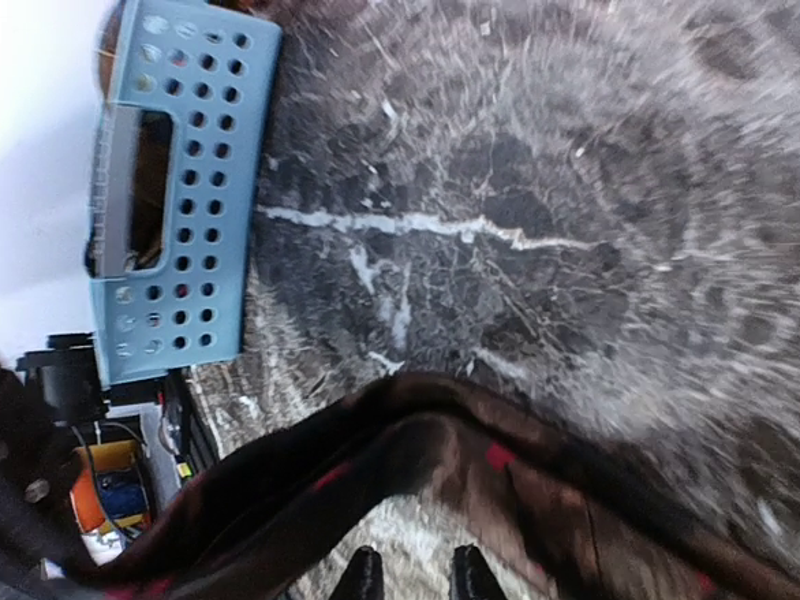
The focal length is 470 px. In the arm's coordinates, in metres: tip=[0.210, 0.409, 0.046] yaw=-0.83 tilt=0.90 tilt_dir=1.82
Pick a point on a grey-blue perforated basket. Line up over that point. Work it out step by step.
Grey-blue perforated basket: pixel (195, 62)
Going straight down, the gripper lands at: (502, 522)
Gap right in the picture ≈ -0.144 m
Gap up in the picture ≈ 0.174 m
Picture right, in the arm's axes = (cos(yaw), sin(yaw)) = (cos(-0.83), sin(-0.83)) = (0.675, -0.738)
Picture up, in the arm's axes = (-sin(yaw), cos(yaw)) = (0.738, 0.675)
Move = gap right × picture right + gap up × picture up = -0.144 × (0.675, -0.738) + 0.174 × (0.738, 0.675) = (0.031, 0.224) m
Target = tip + move = (0.210, 0.409) + (0.031, 0.224) = (0.241, 0.633) m
Distance to move = √(0.031² + 0.224²) = 0.226 m
Lined up to begin with (within 0.02 m)? 0.226 ≥ 0.02, so no
